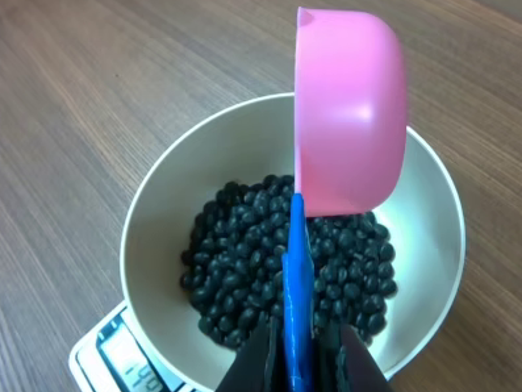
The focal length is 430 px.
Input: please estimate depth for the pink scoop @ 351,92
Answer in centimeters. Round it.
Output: 13 centimeters
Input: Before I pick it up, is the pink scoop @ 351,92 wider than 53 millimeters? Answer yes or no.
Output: No
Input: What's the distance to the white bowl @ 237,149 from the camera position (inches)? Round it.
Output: 10 inches
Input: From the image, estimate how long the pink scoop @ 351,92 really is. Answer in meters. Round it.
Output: 0.07 meters
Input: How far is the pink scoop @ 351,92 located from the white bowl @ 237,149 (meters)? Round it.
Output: 0.15 meters
